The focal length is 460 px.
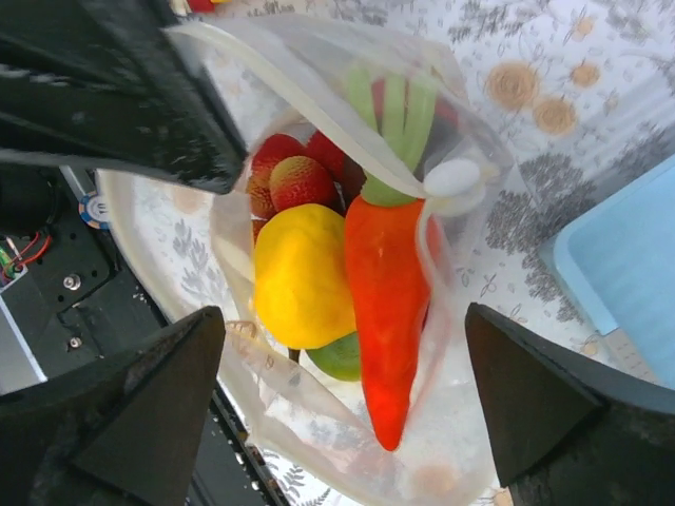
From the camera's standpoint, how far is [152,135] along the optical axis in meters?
0.12

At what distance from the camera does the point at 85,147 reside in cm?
11.5

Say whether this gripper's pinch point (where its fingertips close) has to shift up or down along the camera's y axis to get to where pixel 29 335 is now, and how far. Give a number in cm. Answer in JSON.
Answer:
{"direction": "down", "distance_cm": 5.6}

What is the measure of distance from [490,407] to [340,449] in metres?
0.28

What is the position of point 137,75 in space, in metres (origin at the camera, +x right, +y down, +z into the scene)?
(-0.044, -0.039, 0.102)

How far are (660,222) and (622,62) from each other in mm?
127

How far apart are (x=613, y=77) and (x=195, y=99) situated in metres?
0.35

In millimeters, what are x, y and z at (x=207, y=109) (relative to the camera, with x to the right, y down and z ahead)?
(-32, -36, 114)

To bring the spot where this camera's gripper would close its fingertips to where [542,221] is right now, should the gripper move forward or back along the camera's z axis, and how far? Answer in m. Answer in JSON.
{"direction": "forward", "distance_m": 0.201}

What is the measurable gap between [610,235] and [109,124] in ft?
1.15

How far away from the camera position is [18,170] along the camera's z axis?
0.38 m

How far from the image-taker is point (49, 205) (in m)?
0.40

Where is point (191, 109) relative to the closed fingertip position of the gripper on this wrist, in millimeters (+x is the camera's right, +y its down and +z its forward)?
(-37, -55, -39)

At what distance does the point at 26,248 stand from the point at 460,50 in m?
0.41

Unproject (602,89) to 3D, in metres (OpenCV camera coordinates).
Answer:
(0.205, -0.127, 0.347)

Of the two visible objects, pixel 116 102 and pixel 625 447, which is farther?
pixel 116 102

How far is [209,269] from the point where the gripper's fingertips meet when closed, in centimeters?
27.1

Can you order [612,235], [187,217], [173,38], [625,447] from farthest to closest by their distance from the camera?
1. [187,217]
2. [612,235]
3. [173,38]
4. [625,447]

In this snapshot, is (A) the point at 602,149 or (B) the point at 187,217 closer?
(A) the point at 602,149

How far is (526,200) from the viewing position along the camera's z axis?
353 mm

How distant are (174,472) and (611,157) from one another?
365mm

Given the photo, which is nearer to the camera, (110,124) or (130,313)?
(110,124)

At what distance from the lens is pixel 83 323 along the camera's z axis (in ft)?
1.34

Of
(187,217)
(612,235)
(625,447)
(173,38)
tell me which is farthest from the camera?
(187,217)

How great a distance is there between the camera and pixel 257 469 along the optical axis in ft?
1.26

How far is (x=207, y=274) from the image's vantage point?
39.6 centimetres

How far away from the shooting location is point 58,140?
11.2cm
